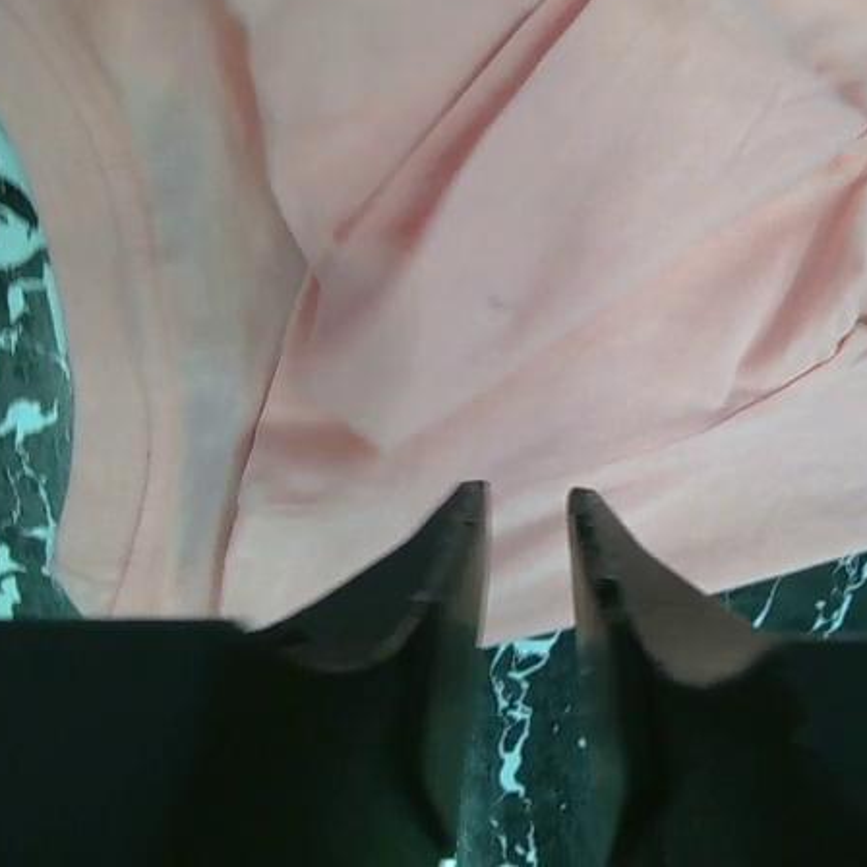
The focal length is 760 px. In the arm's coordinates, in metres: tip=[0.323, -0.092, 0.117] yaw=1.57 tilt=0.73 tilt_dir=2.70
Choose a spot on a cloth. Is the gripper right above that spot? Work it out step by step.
Cloth: pixel (738, 237)
Where the gripper would land: (414, 401)
Error right in the picture ≈ 0.117 m
Error up in the picture ≈ 0.054 m
Picture right, in the arm's axes = (cos(yaw), sin(yaw)) = (cos(1.57), sin(1.57)) = (0.001, 1.000)
Picture up, in the arm's axes = (-sin(yaw), cos(yaw)) = (-1.000, 0.001)
Move = error right × picture right + error up × picture up = 0.117 × (0.001, 1.000) + 0.054 × (-1.000, 0.001) = (-0.054, 0.117) m
Goal = tip + move = (0.323, -0.092) + (-0.054, 0.117) = (0.269, 0.025) m
Distance to move = √((-0.054)² + 0.117²) = 0.129 m
Lined up (within 0.02 m)? 0.129 ≥ 0.02, so no
